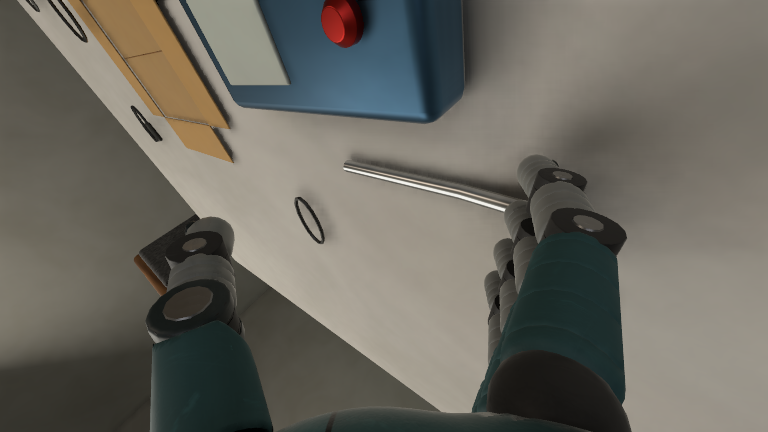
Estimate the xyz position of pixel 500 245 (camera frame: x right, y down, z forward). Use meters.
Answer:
(0.060, 0.015, 0.148)

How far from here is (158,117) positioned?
19.90 inches

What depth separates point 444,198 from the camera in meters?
0.20

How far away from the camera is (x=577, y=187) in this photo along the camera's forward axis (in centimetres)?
9.7

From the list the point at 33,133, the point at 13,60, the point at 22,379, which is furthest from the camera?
the point at 22,379

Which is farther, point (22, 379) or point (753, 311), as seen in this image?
point (22, 379)

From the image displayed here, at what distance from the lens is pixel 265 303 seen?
10.919ft

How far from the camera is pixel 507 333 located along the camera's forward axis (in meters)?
0.06

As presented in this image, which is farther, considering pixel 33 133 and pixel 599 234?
pixel 33 133

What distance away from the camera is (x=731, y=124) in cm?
9.3

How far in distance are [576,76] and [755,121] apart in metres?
0.05

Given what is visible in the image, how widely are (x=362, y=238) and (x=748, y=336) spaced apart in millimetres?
265

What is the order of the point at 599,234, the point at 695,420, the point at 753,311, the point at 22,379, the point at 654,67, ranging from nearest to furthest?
the point at 599,234
the point at 654,67
the point at 753,311
the point at 695,420
the point at 22,379

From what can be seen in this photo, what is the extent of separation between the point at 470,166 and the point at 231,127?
0.980 feet

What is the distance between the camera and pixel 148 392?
8.964ft

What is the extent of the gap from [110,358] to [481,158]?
3.50 metres

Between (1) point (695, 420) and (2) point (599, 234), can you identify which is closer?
(2) point (599, 234)

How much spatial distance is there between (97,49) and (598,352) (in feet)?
2.38

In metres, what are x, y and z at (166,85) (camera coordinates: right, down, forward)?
(-0.282, -0.169, 0.371)

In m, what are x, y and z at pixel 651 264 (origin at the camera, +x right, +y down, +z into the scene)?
(0.129, 0.023, 0.138)

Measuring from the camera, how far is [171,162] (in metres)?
0.68

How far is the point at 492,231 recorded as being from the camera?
0.19 meters

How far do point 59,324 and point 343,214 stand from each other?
3.08 meters
